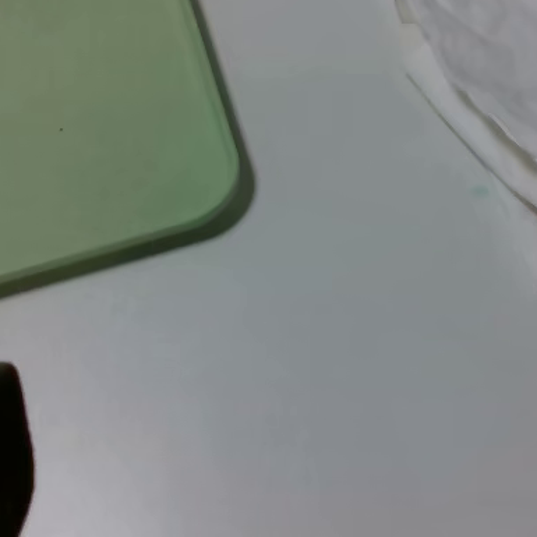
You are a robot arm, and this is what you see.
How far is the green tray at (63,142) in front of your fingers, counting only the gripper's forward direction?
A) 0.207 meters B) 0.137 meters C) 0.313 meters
C
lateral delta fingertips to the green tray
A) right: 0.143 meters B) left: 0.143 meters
B
